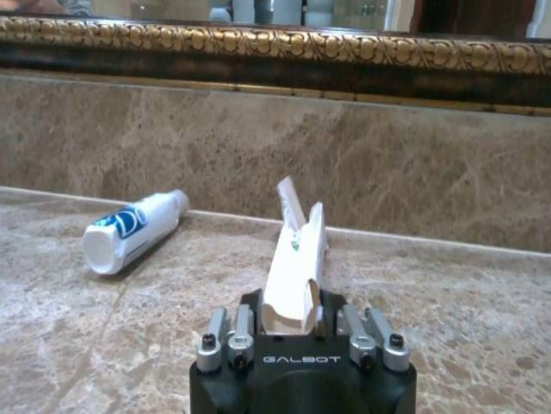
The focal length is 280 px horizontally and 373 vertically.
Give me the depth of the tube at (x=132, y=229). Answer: 253 mm.
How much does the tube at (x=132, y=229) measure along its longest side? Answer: 126 mm.
